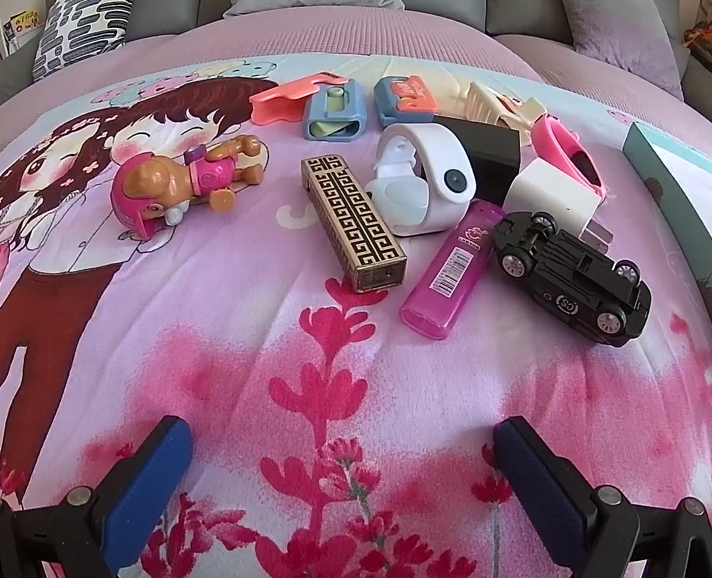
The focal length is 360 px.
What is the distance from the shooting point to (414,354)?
0.118 metres

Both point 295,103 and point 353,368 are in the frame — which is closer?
point 353,368

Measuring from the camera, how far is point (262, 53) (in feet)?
1.246

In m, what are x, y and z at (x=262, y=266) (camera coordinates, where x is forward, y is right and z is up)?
(0.141, -0.037, 0.009)

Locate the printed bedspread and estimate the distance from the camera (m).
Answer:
(238, 336), 0.120 m

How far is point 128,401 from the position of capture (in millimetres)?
101

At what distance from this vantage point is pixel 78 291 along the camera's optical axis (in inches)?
5.13

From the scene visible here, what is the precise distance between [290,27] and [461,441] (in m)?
0.615

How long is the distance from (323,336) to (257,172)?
0.335 ft

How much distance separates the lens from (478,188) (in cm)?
17.1

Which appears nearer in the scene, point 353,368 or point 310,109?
point 353,368

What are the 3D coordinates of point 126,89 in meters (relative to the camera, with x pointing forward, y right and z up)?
(0.296, -0.251, 0.231)

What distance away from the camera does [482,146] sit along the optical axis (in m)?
0.164

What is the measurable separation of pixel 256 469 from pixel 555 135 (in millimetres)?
245

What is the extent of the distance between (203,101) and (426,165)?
0.218 metres

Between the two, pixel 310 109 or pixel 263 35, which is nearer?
pixel 310 109

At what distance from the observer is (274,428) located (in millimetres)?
100

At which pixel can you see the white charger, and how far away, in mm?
(551, 196), 147 mm

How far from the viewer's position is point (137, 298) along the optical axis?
5.06 inches
